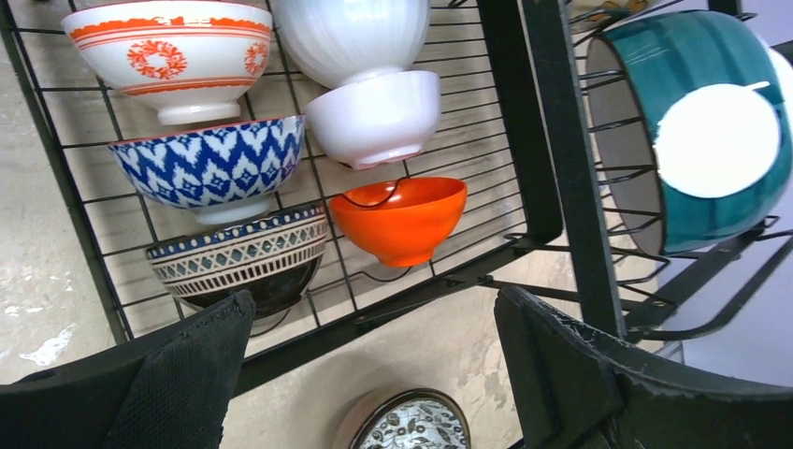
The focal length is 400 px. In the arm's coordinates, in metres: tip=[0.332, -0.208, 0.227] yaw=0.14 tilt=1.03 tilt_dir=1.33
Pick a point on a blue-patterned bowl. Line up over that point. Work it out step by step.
Blue-patterned bowl: at (215, 163)
Going straight down, the gripper lands at: (291, 283)
Error right in the picture ≈ -0.047 m
Error up in the picture ≈ 0.063 m
Picture right, in the arm's axes = (cos(yaw), sin(yaw)) = (cos(0.14), sin(0.14)) = (0.990, 0.140)
Picture up, in the arm's axes = (-sin(yaw), cos(yaw)) = (-0.140, 0.990)
Move = error right * picture right + error up * picture up = -0.047 * (0.990, 0.140) + 0.063 * (-0.140, 0.990) = (-0.055, 0.056) m
Goal = tip + move = (0.332, -0.208) + (-0.055, 0.056) = (0.277, -0.152) m
Length of the move = sqrt((-0.055)^2 + 0.056^2) = 0.078 m
Lined up already (within 0.02 m)? 0.078 >= 0.02, so no
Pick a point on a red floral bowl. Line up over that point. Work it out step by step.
Red floral bowl: at (173, 56)
Going straight down, the gripper lands at: (291, 283)
Error right in the picture ≈ -0.069 m
Error up in the picture ≈ 0.119 m
Picture right, in the arm's axes = (cos(yaw), sin(yaw)) = (cos(0.14), sin(0.14)) = (0.990, 0.140)
Picture up, in the arm's axes = (-sin(yaw), cos(yaw)) = (-0.140, 0.990)
Move = error right * picture right + error up * picture up = -0.069 * (0.990, 0.140) + 0.119 * (-0.140, 0.990) = (-0.085, 0.108) m
Goal = tip + move = (0.332, -0.208) + (-0.085, 0.108) = (0.247, -0.100) m
Length of the move = sqrt((-0.085)^2 + 0.108^2) = 0.137 m
Lined up already (within 0.02 m)? 0.137 >= 0.02, so no
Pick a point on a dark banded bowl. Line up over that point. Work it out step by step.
Dark banded bowl: at (242, 257)
Going straight down, the gripper lands at: (291, 283)
Error right in the picture ≈ -0.031 m
Error up in the picture ≈ 0.015 m
Picture right, in the arm's axes = (cos(yaw), sin(yaw)) = (cos(0.14), sin(0.14)) = (0.990, 0.140)
Picture up, in the arm's axes = (-sin(yaw), cos(yaw)) = (-0.140, 0.990)
Move = error right * picture right + error up * picture up = -0.031 * (0.990, 0.140) + 0.015 * (-0.140, 0.990) = (-0.033, 0.011) m
Goal = tip + move = (0.332, -0.208) + (-0.033, 0.011) = (0.299, -0.197) m
Length of the move = sqrt((-0.033)^2 + 0.011^2) = 0.035 m
Lined up already (within 0.02 m)? 0.035 >= 0.02, so no
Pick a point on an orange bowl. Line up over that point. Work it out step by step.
Orange bowl: at (402, 217)
Going straight down, the gripper lands at: (291, 283)
Error right in the picture ≈ 0.076 m
Error up in the picture ≈ 0.044 m
Picture right, in the arm's axes = (cos(yaw), sin(yaw)) = (cos(0.14), sin(0.14)) = (0.990, 0.140)
Picture up, in the arm's axes = (-sin(yaw), cos(yaw)) = (-0.140, 0.990)
Move = error right * picture right + error up * picture up = 0.076 * (0.990, 0.140) + 0.044 * (-0.140, 0.990) = (0.069, 0.054) m
Goal = tip + move = (0.332, -0.208) + (0.069, 0.054) = (0.401, -0.154) m
Length of the move = sqrt(0.069^2 + 0.054^2) = 0.088 m
Lined up already (within 0.02 m)? 0.088 >= 0.02, so no
